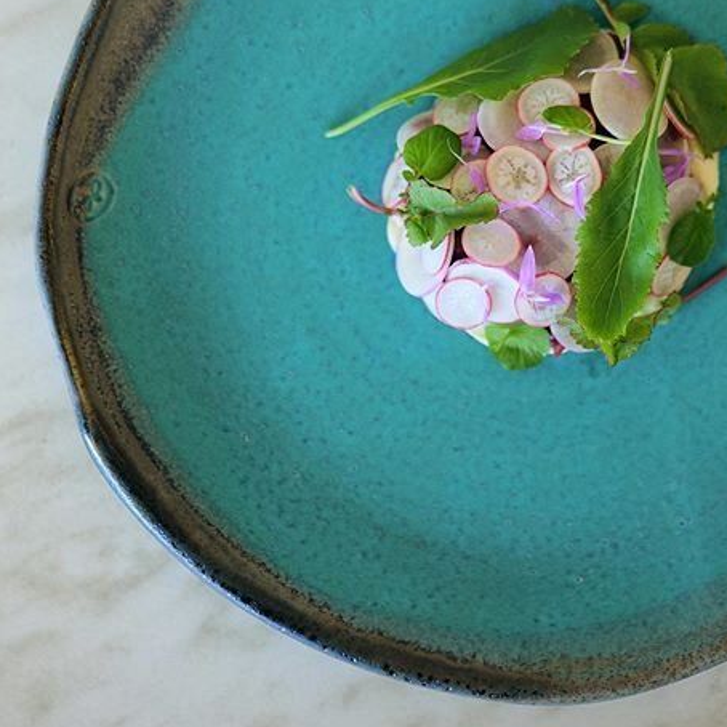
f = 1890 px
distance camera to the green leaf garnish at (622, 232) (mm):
515
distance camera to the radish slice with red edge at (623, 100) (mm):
541
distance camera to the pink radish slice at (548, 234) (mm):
542
